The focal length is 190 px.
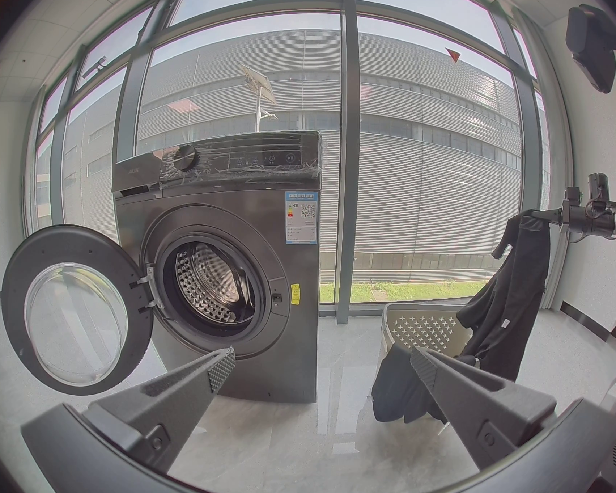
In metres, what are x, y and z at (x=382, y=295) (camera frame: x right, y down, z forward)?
(0.489, 0.326, 1.161)

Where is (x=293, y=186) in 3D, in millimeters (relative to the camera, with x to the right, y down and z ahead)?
(-29, -123, 377)

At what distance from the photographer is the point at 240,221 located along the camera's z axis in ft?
1.32

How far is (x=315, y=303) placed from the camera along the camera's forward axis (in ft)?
1.45

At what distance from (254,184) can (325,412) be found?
2.491ft

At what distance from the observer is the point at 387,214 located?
3.369ft

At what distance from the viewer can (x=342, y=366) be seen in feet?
2.47

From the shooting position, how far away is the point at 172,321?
0.50 meters

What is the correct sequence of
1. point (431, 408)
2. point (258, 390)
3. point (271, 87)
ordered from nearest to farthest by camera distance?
point (431, 408) → point (258, 390) → point (271, 87)

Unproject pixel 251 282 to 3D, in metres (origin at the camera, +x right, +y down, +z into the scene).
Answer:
(-0.135, 0.084, 0.438)

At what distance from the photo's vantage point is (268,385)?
52.8cm

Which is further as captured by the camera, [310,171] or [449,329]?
[449,329]

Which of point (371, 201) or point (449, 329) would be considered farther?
point (371, 201)

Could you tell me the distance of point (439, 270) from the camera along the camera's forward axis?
3.641 feet

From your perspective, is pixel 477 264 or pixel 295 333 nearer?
pixel 295 333

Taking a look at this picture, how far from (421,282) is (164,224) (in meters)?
1.38

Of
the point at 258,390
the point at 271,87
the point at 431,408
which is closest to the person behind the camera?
the point at 431,408

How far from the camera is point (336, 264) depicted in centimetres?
105.3

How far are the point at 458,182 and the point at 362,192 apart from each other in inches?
26.04

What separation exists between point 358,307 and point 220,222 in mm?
1005

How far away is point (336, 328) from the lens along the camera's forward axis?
1.03 m

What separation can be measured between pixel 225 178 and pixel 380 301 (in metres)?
1.16

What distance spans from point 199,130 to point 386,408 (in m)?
1.57
